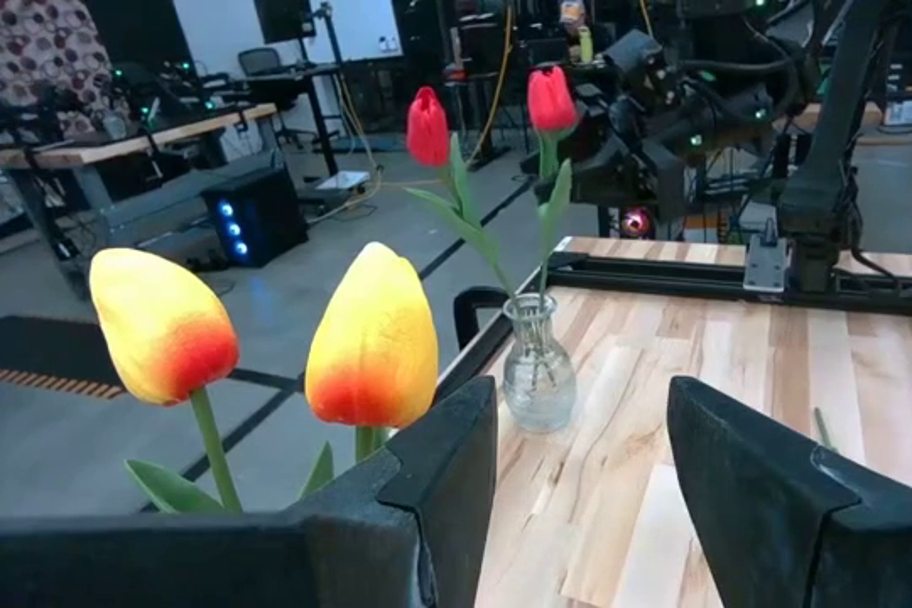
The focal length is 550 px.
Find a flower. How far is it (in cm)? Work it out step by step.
Location: (164, 321)
Edge pixels: (125, 248), (195, 389)
Size in the image = sqrt((195 - 125)^2 + (389 - 248)^2) = 157 px
Real size ≈ 4.4 cm
Depth = focal length * real size / size in the image = 550 * 4.4 / 157 = 15.4 cm
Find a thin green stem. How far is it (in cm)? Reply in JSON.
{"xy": [198, 397], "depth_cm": 15.2}
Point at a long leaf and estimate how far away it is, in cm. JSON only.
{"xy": [551, 211], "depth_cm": 43.5}
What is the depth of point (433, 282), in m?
2.945
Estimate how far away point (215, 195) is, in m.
3.115
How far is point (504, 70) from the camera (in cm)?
417.5
